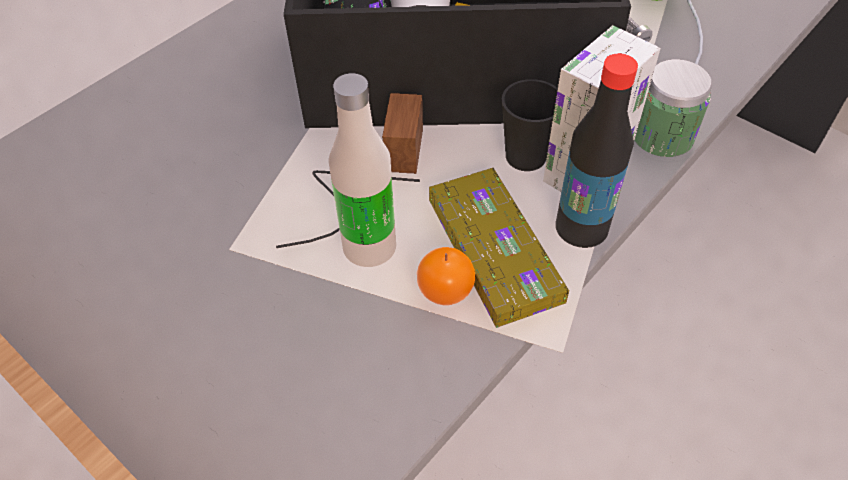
In this image, the depth of the jar at x=674, y=108 is roughly 86 centimeters.
In this image, the depth of the bottle at x=598, y=158 is roughly 73 centimeters.
In this image, the depth of the box at x=498, y=247 is roughly 81 centimeters.
In this image, the depth of the spot at pixel x=563, y=95 is roughly 79 centimeters.
In this image, the depth of the block at x=403, y=132 is roughly 87 centimeters.
In this image, the depth of the spot at pixel x=492, y=42 is roughly 86 centimeters.
Ranking the spot at pixel x=497, y=323 and the spot at pixel x=530, y=0 by depth, the farther comes out as the spot at pixel x=530, y=0.
